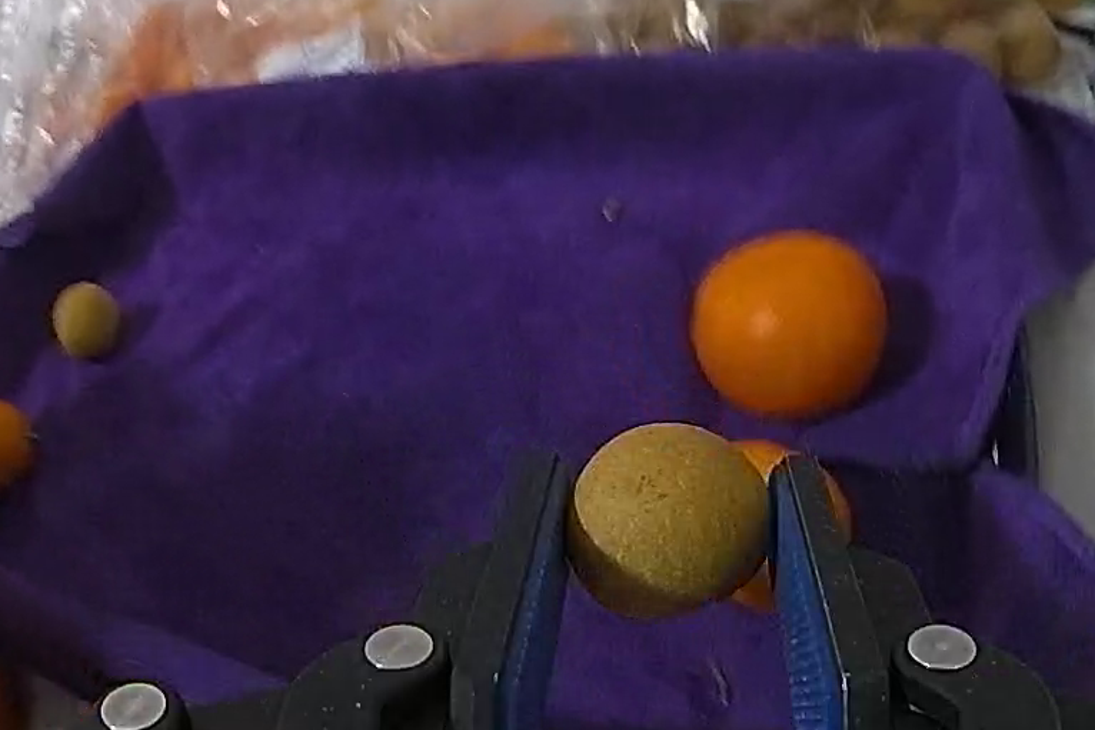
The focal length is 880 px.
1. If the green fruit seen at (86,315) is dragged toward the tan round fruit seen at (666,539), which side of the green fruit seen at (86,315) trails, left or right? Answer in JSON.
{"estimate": "left"}
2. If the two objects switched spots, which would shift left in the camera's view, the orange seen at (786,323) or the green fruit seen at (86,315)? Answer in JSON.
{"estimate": "the orange"}
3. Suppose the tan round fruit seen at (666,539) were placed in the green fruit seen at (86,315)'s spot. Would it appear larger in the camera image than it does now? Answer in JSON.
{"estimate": "no"}
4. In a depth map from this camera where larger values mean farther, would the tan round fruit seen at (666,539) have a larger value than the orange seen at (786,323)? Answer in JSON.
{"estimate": "no"}
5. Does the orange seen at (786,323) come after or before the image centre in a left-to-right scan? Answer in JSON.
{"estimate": "after"}
